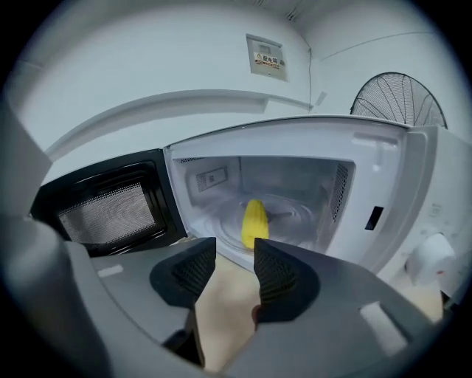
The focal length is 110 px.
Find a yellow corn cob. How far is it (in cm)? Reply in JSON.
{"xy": [254, 222], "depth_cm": 19.1}
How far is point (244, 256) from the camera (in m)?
0.184
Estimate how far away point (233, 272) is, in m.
0.194
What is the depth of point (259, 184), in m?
0.417
